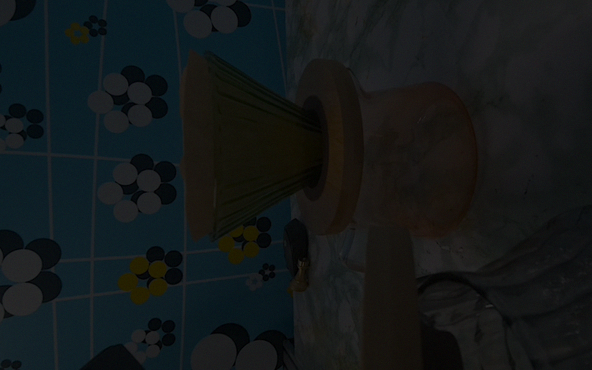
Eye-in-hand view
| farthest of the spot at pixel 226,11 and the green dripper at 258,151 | The spot at pixel 226,11. |
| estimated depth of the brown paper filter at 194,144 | 188 mm. |
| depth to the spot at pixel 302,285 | 622 mm. |
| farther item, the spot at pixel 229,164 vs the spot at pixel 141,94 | The spot at pixel 141,94. |
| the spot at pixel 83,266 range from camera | 737 mm. |
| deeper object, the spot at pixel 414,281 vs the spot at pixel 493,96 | The spot at pixel 493,96. |
